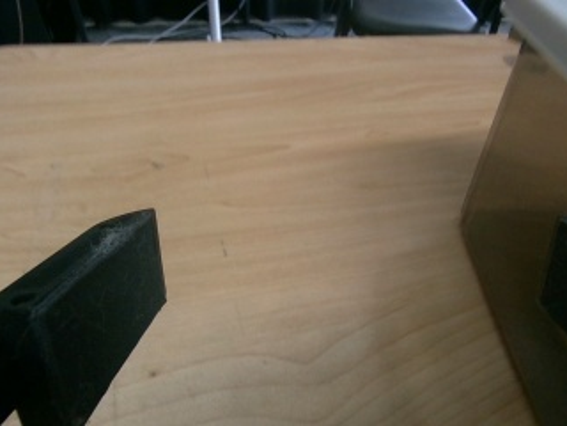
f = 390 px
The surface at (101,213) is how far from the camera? 235 mm.
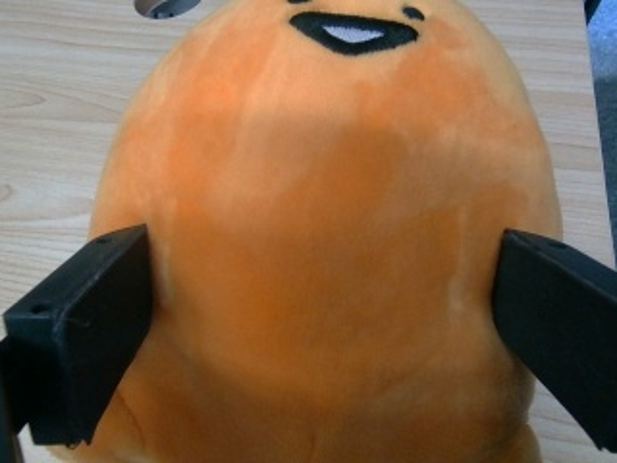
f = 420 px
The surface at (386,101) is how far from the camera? 83 mm.
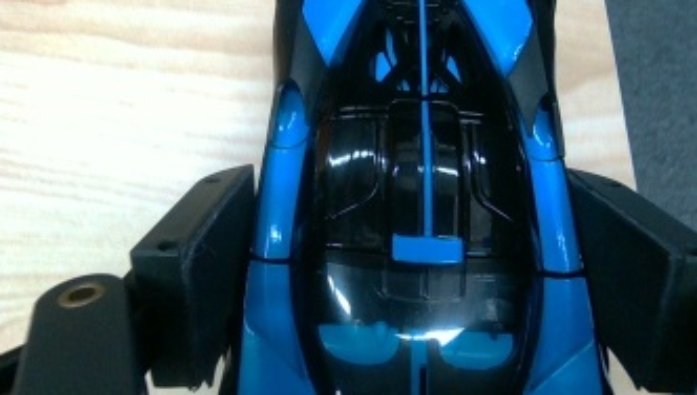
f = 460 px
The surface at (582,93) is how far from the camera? 171 mm.
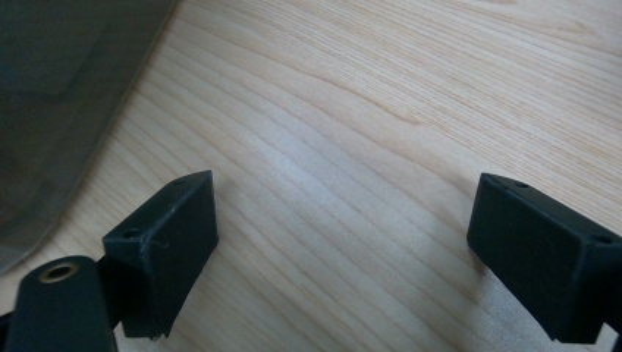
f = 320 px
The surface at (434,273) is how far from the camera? 96 mm.
